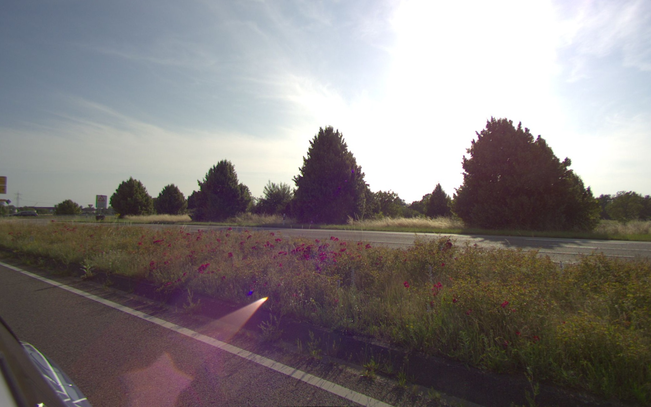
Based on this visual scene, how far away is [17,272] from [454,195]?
24.5m

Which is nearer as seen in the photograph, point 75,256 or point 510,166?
point 75,256

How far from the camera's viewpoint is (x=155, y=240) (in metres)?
9.15

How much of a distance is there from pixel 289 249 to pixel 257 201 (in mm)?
55497

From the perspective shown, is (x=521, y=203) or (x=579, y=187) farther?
(x=579, y=187)

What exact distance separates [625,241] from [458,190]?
12987 mm

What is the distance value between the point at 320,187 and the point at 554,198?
59.4 ft

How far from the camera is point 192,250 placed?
28.0 ft

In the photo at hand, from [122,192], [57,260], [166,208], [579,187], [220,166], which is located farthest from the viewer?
[166,208]

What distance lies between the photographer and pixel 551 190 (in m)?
22.9

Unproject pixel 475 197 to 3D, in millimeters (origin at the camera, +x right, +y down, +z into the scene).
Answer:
(11157, -360, 24343)

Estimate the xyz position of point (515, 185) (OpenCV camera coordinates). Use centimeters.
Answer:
(1269, -105, 2197)

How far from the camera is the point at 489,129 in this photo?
25064mm

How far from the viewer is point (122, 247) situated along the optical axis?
8966mm

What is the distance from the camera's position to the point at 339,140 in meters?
33.8

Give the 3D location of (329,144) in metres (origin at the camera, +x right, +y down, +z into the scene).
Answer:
(0.83, -5.42, 32.87)

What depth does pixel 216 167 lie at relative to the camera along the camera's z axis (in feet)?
140

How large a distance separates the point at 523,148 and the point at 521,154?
159cm

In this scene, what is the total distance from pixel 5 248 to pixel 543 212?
2733cm

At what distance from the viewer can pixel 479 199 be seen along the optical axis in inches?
927

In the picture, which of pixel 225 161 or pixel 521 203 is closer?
pixel 521 203

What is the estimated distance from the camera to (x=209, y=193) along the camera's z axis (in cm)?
4001

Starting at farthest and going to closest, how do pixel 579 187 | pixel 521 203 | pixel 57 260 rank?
pixel 579 187
pixel 521 203
pixel 57 260
